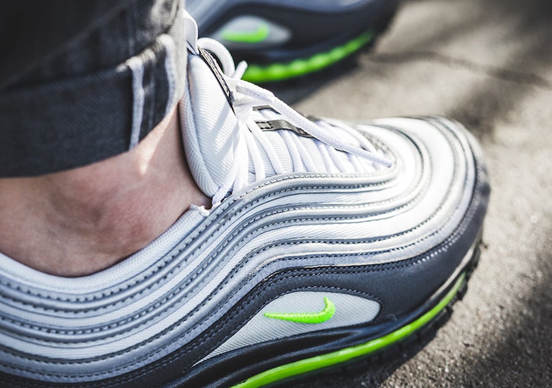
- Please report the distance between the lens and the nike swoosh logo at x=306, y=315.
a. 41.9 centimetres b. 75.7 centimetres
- a
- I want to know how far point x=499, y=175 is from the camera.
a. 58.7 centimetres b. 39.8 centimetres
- a
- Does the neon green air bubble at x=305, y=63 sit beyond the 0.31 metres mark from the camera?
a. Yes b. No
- a
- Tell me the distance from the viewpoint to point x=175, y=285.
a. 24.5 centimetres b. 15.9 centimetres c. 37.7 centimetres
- c
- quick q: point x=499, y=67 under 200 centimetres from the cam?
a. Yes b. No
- a
